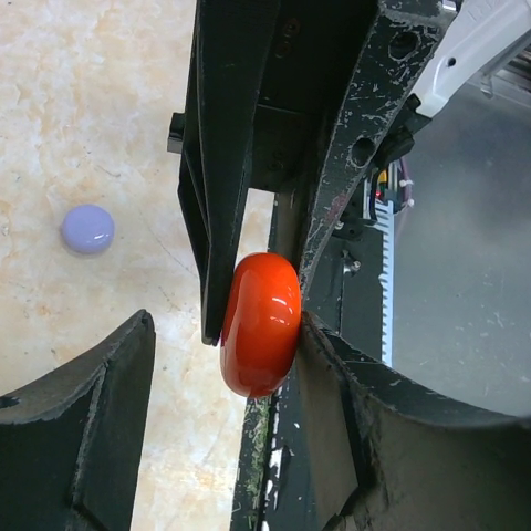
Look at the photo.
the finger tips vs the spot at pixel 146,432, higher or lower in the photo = Higher
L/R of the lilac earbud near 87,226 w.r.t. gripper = Left
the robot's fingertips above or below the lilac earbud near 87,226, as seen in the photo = Below
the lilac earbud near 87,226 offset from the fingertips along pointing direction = 21.5 cm
